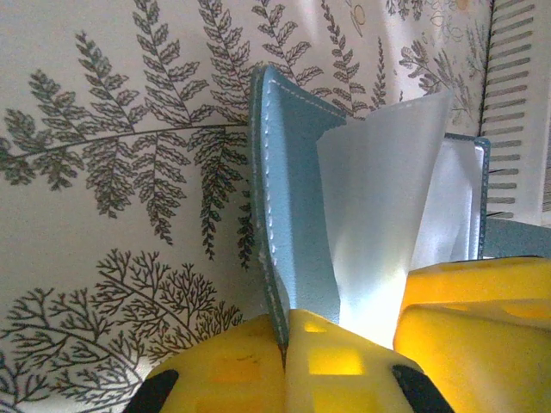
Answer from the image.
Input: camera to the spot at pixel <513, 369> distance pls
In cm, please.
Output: About 6.7cm
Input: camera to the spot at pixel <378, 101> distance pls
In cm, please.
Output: About 14.5cm
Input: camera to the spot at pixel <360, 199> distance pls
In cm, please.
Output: About 11.1cm
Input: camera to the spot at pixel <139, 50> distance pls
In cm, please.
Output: About 7.5cm
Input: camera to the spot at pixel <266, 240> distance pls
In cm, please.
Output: About 7.9cm
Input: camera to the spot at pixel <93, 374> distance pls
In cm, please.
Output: About 7.1cm
